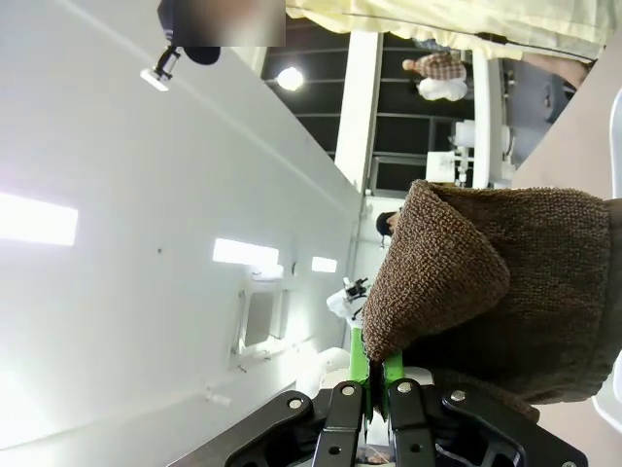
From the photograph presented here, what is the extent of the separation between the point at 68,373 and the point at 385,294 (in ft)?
6.27

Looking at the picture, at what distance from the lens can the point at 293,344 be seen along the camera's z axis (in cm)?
410.1

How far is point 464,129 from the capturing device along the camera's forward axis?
4503mm

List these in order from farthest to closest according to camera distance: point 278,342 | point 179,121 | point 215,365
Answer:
point 278,342 → point 215,365 → point 179,121

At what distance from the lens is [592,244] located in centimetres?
10.5

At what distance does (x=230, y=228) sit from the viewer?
278.3 centimetres

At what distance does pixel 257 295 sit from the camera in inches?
128.15

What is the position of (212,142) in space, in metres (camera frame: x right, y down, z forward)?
(-0.684, -0.747, 2.475)

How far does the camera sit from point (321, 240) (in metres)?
4.75

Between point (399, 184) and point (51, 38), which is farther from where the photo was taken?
point (399, 184)

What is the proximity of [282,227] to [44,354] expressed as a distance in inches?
103.93

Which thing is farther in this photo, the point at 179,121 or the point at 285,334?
the point at 285,334

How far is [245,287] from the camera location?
10.004 ft

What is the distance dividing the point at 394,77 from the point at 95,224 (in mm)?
6286

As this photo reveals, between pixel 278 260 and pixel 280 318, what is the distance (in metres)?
0.65

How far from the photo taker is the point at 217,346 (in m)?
2.70

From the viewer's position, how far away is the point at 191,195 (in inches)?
91.07

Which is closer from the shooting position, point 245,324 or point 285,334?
point 245,324

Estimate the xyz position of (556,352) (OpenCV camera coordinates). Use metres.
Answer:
(0.104, 0.045, 0.116)

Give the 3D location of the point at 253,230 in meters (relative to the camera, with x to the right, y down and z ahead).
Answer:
(-0.465, -0.126, 3.123)

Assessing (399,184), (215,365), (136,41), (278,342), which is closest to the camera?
(136,41)

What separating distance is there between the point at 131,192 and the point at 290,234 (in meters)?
2.18

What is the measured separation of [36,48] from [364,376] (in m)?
1.84
